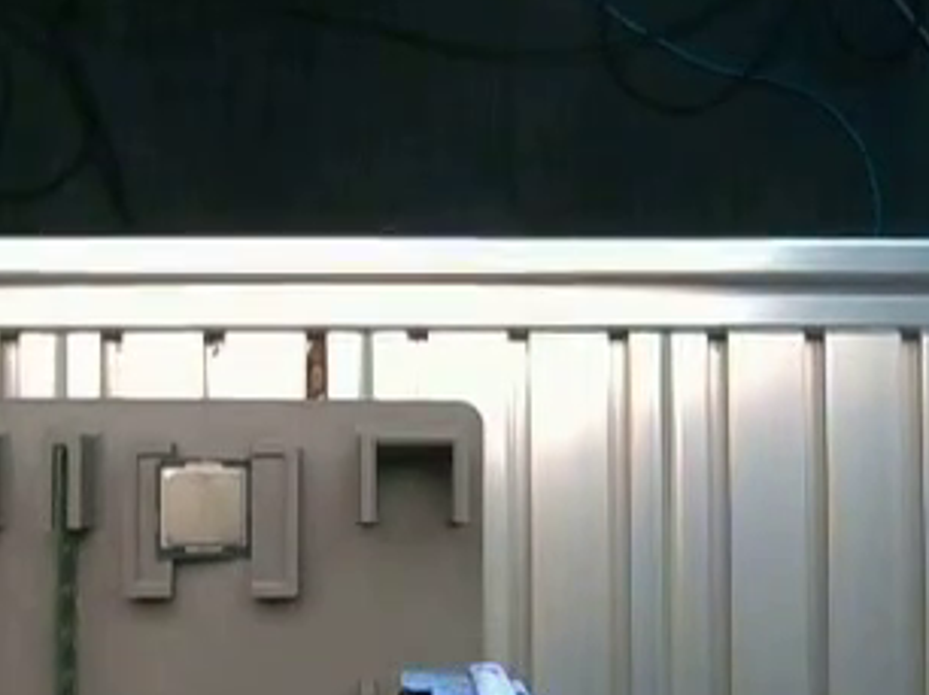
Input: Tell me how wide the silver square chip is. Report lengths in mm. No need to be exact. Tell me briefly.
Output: My estimate is 33 millimetres.
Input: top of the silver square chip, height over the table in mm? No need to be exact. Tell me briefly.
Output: Its top is 19 millimetres up.
